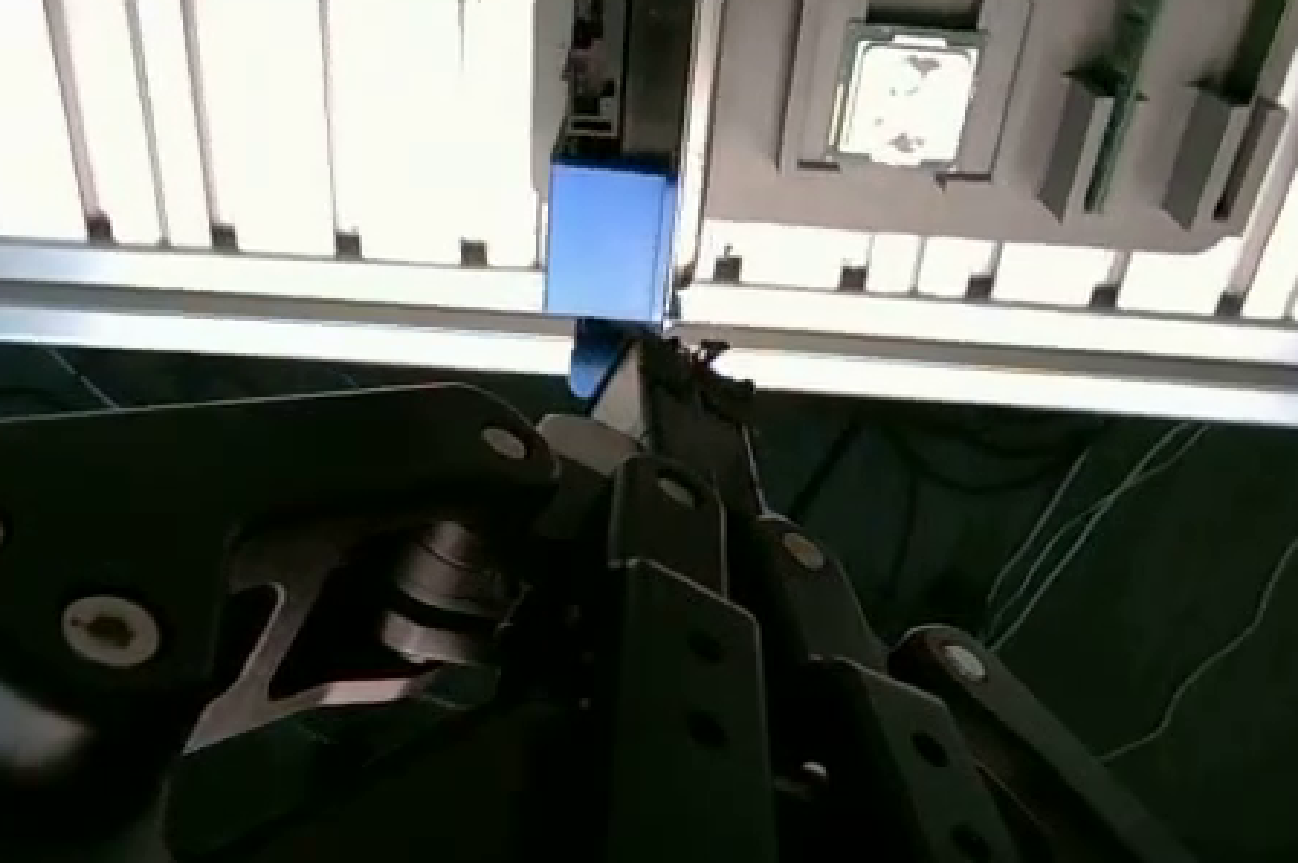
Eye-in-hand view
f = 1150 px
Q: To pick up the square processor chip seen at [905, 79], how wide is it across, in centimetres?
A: 3.5
